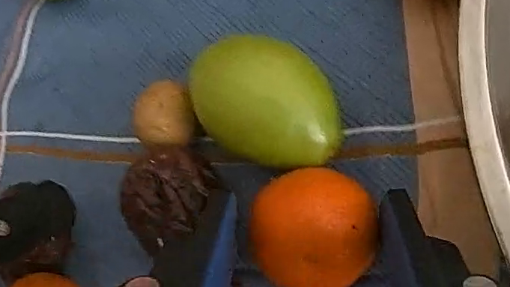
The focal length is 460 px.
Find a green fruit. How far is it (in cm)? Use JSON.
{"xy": [258, 94], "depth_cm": 12.5}
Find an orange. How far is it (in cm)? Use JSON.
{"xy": [312, 226], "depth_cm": 10.9}
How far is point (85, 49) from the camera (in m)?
0.19
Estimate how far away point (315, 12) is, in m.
0.17
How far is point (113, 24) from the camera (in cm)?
19.4
